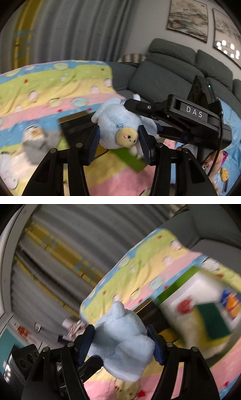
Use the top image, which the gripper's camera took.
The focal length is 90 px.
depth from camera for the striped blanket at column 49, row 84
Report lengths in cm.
approx. 42.9 cm
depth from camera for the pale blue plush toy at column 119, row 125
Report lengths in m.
approx. 0.111 m
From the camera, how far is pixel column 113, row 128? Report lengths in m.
approx. 0.114 m
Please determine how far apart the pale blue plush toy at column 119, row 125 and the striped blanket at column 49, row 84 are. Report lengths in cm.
approx. 54.1 cm
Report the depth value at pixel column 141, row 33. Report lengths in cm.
approx. 107.2 cm
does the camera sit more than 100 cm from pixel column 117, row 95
no
